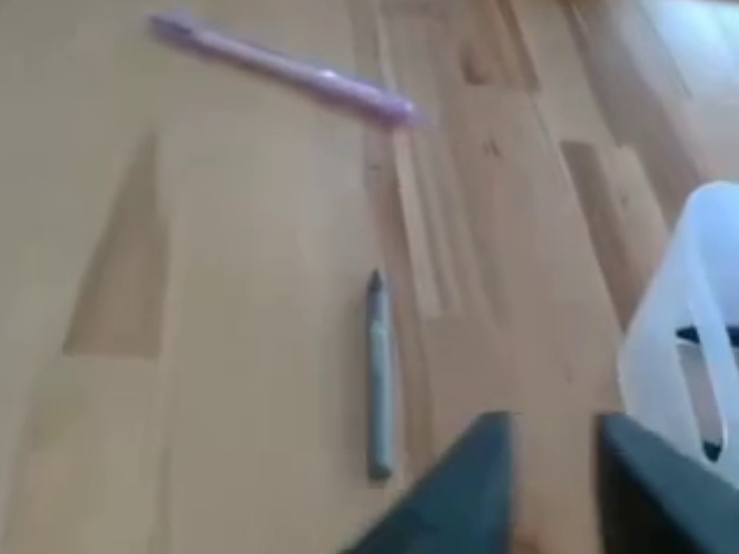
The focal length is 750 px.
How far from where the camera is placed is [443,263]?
1.039 ft

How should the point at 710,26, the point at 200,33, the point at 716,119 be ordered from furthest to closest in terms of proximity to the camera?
the point at 710,26
the point at 716,119
the point at 200,33

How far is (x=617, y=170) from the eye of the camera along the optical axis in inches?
14.75

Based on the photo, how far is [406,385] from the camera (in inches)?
10.85

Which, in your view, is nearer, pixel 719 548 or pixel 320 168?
pixel 719 548

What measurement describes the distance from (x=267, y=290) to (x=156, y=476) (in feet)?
0.267

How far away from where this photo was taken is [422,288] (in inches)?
12.04

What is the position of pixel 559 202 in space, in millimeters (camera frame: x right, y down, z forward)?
(91, -35, 351)

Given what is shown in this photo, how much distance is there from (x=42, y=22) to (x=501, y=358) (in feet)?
0.858

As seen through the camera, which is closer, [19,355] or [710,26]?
[19,355]

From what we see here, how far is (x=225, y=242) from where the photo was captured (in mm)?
307

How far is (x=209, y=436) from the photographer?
25.3 centimetres

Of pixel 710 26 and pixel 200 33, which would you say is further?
pixel 710 26

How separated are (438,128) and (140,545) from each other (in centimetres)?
23.2

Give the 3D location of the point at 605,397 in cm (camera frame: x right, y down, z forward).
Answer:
(9.3, 4.7, 28.4)

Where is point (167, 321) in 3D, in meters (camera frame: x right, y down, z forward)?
(-0.070, 0.016, 0.280)

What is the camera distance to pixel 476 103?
1.282 feet

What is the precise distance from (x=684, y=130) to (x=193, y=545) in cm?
33.2

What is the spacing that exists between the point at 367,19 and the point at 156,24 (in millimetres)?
108

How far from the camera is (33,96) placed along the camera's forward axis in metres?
0.343

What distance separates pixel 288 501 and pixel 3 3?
0.907 ft

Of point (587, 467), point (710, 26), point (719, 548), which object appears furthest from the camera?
point (710, 26)

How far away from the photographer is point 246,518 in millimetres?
237
